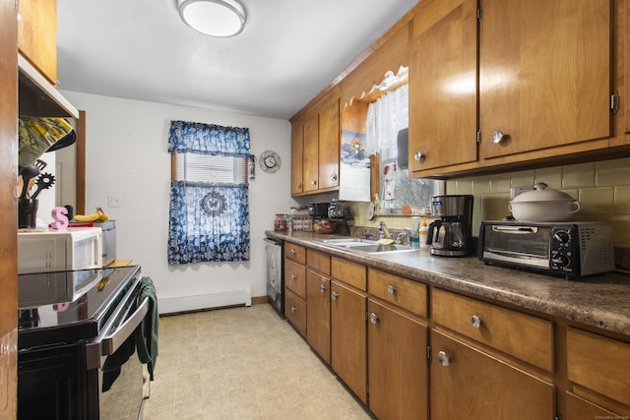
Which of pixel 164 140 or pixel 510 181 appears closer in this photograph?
pixel 510 181

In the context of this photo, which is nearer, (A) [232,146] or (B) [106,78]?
(B) [106,78]

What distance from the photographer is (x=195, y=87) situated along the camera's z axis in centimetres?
277

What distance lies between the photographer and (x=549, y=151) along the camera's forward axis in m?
1.05

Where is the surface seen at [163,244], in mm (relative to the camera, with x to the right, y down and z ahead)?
(-1672, 381, 3182)

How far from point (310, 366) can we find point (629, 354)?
1.86 m

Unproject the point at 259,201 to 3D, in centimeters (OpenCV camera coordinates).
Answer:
(-70, -11, 360)

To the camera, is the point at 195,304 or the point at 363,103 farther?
the point at 195,304

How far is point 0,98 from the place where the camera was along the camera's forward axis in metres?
0.39

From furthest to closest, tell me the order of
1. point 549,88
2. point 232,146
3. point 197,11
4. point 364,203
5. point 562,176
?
1. point 232,146
2. point 364,203
3. point 197,11
4. point 562,176
5. point 549,88

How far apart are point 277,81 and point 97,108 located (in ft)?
6.22

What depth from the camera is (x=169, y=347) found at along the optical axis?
2.41 meters

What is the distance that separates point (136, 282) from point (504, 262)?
1569 millimetres

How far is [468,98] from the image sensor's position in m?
1.32

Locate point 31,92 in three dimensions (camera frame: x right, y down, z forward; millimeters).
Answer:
(-1041, -429, 1054)

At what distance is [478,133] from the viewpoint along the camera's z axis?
51.0 inches

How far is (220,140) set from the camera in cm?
336

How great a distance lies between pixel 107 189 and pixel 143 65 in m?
1.37

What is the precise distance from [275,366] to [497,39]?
7.65 feet

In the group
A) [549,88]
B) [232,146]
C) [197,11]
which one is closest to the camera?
[549,88]

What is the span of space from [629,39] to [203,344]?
299 centimetres

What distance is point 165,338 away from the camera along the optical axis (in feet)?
8.45

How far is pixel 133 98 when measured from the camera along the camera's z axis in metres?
3.04
